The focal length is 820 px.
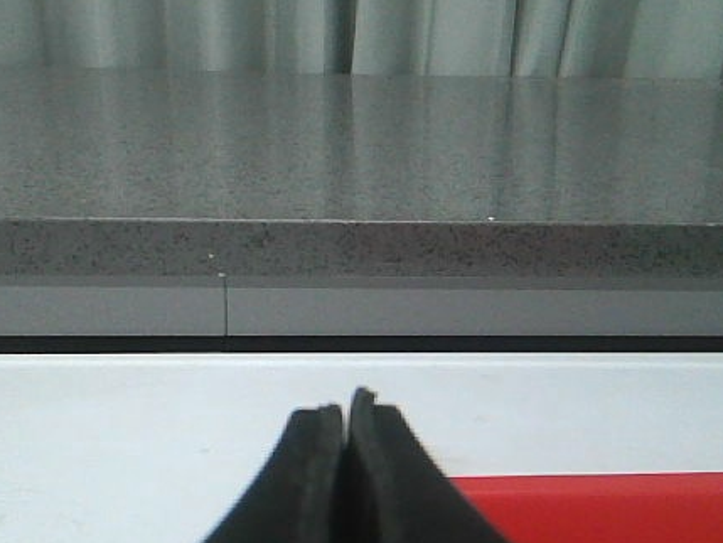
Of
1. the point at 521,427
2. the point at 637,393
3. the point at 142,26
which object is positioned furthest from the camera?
the point at 142,26

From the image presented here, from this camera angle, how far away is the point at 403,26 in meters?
1.121

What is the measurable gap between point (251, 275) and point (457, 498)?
0.465 meters

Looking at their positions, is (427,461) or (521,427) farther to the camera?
(521,427)

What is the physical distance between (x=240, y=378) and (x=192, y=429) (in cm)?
6.2

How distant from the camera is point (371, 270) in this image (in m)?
0.548

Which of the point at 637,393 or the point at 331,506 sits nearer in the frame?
the point at 331,506

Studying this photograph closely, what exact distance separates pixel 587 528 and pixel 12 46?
99.6cm

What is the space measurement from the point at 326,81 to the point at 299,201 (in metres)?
0.524

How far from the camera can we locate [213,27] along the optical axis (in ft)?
3.555

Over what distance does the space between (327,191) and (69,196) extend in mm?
180

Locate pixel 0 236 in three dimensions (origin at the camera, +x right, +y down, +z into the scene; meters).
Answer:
(-0.230, -0.022, 0.524)

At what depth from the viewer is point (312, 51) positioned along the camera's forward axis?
110.6 centimetres

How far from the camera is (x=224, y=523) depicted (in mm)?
87

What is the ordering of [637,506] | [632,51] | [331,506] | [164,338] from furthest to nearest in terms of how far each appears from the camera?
[632,51]
[164,338]
[637,506]
[331,506]

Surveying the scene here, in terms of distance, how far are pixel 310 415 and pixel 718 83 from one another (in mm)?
1108

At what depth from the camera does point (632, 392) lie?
531mm

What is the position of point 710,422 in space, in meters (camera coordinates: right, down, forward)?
(0.207, 0.090, 0.500)

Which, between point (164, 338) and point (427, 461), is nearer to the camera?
point (427, 461)

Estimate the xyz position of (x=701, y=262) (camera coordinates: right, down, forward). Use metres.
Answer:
(0.225, -0.006, 0.555)

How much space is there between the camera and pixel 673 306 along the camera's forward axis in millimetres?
578

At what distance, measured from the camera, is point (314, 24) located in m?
1.091

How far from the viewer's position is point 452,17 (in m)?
1.101
